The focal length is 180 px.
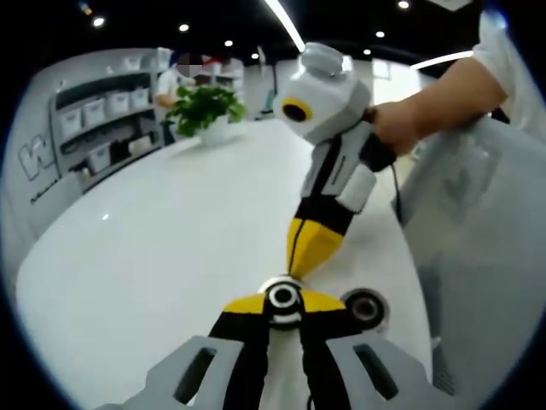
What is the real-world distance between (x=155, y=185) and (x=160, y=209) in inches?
6.71

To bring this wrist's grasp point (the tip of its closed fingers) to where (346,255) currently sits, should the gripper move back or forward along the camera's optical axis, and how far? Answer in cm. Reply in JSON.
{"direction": "forward", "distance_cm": 6.0}

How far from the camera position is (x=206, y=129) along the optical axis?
65.9cm

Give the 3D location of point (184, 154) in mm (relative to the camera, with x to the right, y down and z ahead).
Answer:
(-416, -247, 692)

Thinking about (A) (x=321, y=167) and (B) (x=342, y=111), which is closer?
(B) (x=342, y=111)

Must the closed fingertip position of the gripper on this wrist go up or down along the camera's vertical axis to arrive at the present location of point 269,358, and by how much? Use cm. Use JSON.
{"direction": "down", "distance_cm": 4.5}

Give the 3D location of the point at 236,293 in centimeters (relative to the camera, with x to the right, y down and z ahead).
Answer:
(-3.8, 7.4, 14.7)

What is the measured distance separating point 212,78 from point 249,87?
6.144 feet

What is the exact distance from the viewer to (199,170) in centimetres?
45.4

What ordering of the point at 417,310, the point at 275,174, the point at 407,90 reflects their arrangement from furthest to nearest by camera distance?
the point at 407,90
the point at 275,174
the point at 417,310

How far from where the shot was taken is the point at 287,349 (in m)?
0.102

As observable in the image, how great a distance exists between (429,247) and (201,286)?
0.262 meters

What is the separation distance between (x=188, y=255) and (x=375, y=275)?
7.96 inches

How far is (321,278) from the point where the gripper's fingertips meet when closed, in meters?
0.053

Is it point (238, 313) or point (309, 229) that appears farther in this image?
point (309, 229)

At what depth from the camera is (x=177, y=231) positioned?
22.8 centimetres

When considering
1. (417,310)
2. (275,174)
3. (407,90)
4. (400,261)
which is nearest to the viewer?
(417,310)

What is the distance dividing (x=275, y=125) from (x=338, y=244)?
1.211 metres

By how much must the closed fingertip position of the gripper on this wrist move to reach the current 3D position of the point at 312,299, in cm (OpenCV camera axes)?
(1.6, -0.7, -2.0)

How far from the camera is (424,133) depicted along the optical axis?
13.6 centimetres

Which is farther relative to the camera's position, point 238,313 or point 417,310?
point 417,310

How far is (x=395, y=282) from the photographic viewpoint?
13.7cm

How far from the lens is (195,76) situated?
2.294 meters

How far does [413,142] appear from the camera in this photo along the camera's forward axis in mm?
146

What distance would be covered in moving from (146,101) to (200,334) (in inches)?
99.52

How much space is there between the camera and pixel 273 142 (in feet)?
2.185

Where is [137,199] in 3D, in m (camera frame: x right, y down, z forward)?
(-0.346, -0.027, 0.344)
